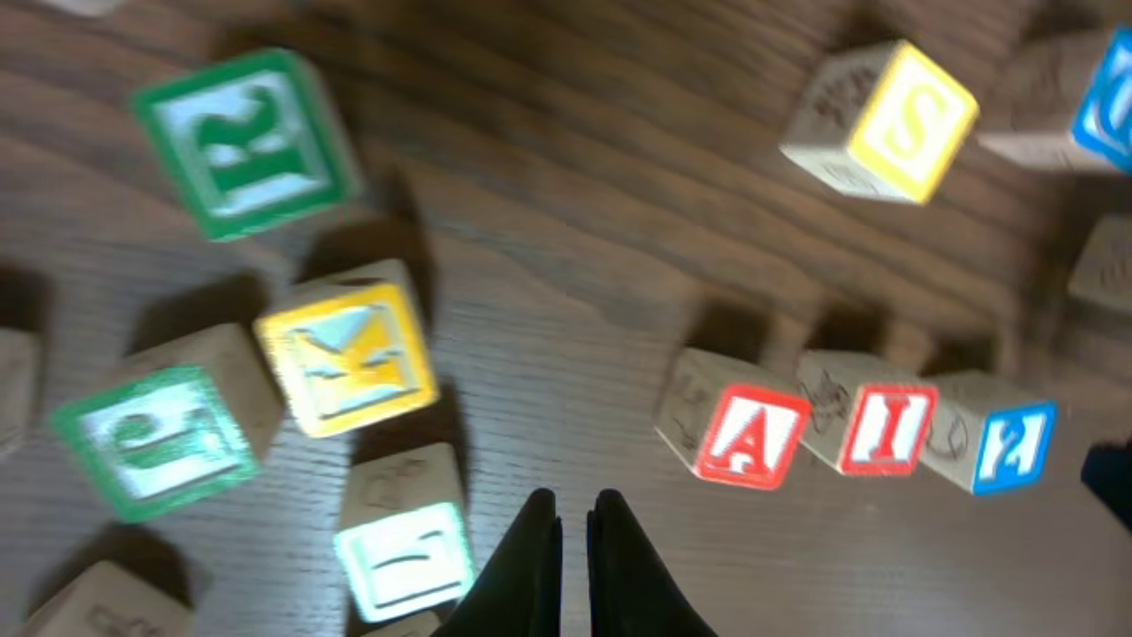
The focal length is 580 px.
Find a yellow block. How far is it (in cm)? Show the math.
Position in the image: (922, 108)
Endpoints: (882, 178), (942, 72)
Apparent size = √((942 - 882)² + (178 - 72)²) = 122 px
Real size ≈ 2.9 cm
Depth = focal length × real size / apparent size = 580 × 2.9 / 122 = 13.8 cm
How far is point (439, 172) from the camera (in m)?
0.15
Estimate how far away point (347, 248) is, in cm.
14.7
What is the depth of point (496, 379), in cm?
16.8
